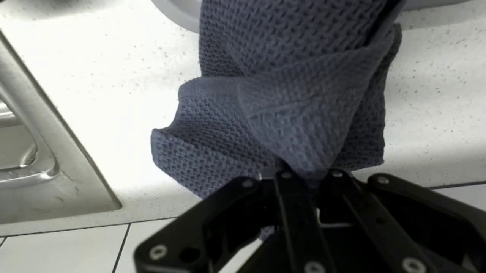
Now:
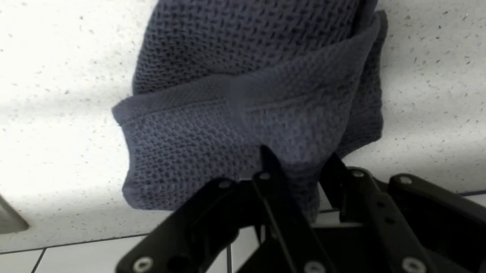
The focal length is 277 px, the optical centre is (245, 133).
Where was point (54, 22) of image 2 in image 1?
[163, 76]
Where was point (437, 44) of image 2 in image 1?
[414, 80]
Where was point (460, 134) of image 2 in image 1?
[440, 140]
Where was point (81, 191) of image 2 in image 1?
[162, 181]
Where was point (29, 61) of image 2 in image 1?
[144, 98]
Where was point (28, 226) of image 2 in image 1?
[121, 206]
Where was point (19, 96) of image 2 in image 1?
[134, 119]
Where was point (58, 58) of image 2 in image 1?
[162, 96]
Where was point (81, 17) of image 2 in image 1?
[180, 73]
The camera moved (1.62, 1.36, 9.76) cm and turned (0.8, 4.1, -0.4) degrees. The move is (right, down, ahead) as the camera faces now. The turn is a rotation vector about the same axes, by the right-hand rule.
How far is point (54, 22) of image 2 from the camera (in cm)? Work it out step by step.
Same point in image 1: (163, 76)
Lens distortion: small
Without the rotation = (163, 76) rotated by (-0.8, -4.1, 0.4) degrees = (142, 78)
Parallax in x = 142 − 54 = 88 px
Pixels from centre = 142 − 245 = -103 px
Depth = (focal length × move right − pixels from centre × move ahead) ÷ parallax = (277 × 1.62 − (-103) × 9.76) ÷ 88 = (448.74 − (-1005.28)) ÷ 88 = 1454.02 ÷ 88 = 16.5 cm
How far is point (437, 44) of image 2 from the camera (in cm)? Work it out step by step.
Same point in image 1: (414, 80)
Lens distortion: small
Without the rotation = (414, 80) rotated by (-0.8, -4.1, 0.4) degrees = (388, 87)
Parallax in x = 388 − 437 = -49 px
Pixels from centre = 388 − 245 = 143 px
Depth = (focal length × move right − pixels from centre × move ahead) ÷ parallax = (277 × 1.62 − 143 × 9.76) ÷ (-49) = (448.74 − 1395.68) ÷ (-49) = -946.94 ÷ (-49) = 19.3 cm
